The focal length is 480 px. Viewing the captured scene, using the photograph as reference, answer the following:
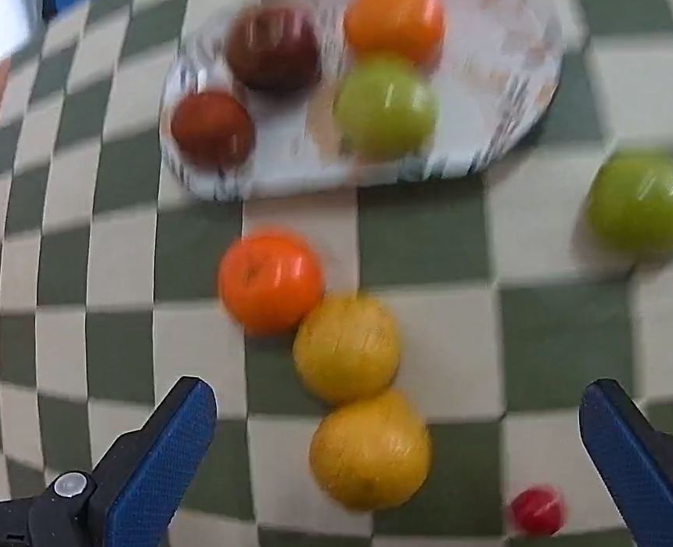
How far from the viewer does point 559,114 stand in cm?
26.3

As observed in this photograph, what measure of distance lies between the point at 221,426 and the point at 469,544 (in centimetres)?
17.6

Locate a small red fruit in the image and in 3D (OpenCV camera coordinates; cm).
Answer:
(537, 510), at (10.2, 12.7, 21.7)

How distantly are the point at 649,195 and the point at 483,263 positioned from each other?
103 mm

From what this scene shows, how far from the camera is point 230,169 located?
1.045ft

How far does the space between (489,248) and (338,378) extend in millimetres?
114

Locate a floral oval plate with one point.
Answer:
(517, 85)

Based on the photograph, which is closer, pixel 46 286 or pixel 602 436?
pixel 602 436

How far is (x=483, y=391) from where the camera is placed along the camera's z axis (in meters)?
0.258

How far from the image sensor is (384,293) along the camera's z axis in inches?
11.23

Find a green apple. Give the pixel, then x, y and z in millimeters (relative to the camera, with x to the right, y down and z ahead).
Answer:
(644, 203), at (147, -33, 196)

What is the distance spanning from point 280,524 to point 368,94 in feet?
0.887

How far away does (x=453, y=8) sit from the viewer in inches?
11.14

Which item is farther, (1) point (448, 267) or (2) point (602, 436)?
(1) point (448, 267)

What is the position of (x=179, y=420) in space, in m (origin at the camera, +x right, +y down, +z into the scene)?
(-0.036, 0.033, 0.102)

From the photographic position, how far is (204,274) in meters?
0.331

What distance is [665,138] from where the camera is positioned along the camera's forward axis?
237mm

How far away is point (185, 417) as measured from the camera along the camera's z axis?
0.343 feet

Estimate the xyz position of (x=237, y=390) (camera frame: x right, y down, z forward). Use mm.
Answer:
(-66, 77, 310)

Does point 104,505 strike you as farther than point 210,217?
No
